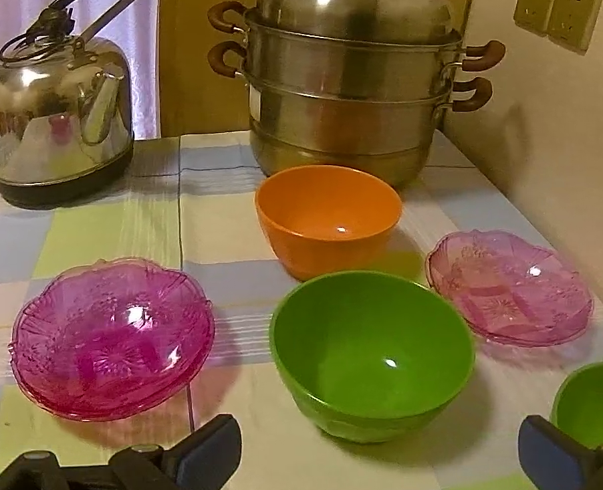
Is the spot at (x=321, y=356) farther from the camera than the orange bowl, or is it the other way around? (Use n/a if it's out of view.)
orange bowl
Distance of the spot at (x=333, y=259) relative to the spot at (x=130, y=426)? I need it in inches. Leave out the unit.
9.2
Where in the image can you see a single pink plate? (Use n/a if it's out of view.)
(x=507, y=295)
Can you measure the spot at (x=27, y=99) to the spot at (x=144, y=126)? I need it in inches. Leave out the unit.
10.7
